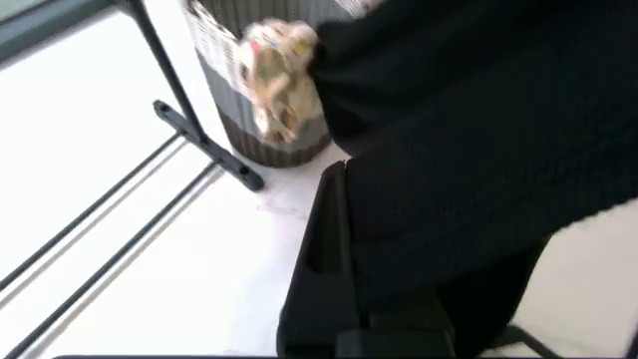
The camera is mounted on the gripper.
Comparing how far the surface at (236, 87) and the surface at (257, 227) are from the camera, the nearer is the surface at (236, 87).
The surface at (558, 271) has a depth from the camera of 78.6cm.
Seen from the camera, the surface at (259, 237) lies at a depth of 78.1cm.
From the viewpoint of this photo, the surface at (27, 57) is 99.5cm away.
